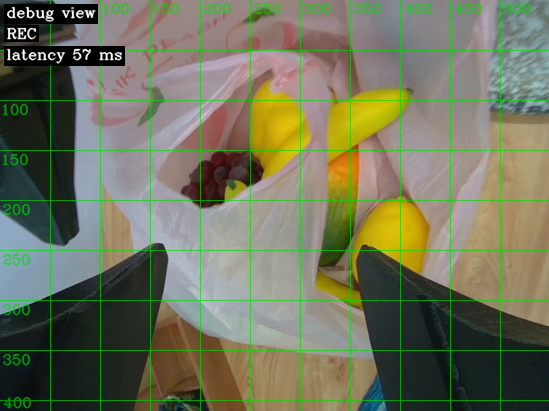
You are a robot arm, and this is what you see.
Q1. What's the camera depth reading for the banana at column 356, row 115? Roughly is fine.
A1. approx. 0.29 m

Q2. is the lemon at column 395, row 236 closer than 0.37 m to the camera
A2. yep

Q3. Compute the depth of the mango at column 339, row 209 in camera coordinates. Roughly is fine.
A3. approx. 0.32 m

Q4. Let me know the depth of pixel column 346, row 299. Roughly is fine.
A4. approx. 0.34 m

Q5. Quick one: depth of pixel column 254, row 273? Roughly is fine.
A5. approx. 0.26 m

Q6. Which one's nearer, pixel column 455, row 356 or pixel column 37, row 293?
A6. pixel column 455, row 356

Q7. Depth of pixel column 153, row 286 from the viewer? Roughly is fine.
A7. approx. 0.13 m

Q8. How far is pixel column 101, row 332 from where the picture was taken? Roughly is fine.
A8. approx. 0.09 m

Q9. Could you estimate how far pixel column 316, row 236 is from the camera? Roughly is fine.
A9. approx. 0.24 m

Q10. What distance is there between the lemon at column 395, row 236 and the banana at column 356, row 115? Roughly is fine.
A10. approx. 0.10 m

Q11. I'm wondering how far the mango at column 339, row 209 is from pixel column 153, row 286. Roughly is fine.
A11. approx. 0.21 m

